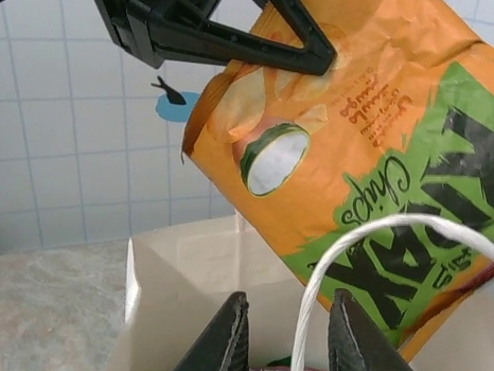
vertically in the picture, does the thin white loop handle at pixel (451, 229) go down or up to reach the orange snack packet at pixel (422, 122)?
up
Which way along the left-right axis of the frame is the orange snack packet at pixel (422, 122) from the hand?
right
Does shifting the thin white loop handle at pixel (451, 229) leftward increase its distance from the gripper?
No
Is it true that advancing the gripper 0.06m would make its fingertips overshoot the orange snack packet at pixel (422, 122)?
No
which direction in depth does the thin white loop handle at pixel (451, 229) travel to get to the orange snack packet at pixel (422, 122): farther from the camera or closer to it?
farther
